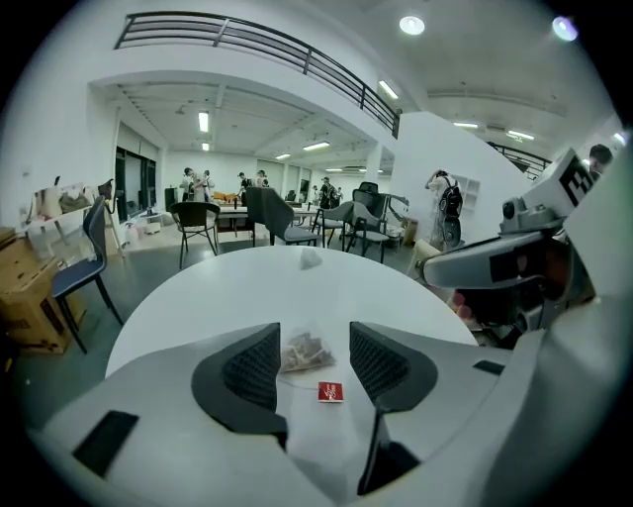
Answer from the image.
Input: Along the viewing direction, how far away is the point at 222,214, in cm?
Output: Depth: 195.4 cm.
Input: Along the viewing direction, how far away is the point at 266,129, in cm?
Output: Depth: 359.9 cm.
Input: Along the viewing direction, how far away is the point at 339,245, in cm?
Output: Depth: 273.8 cm.
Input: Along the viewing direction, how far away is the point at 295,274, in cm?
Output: Depth: 30.1 cm.
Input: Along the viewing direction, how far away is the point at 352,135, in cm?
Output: Depth: 359.0 cm.
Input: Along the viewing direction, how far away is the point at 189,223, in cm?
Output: Depth: 121.5 cm.
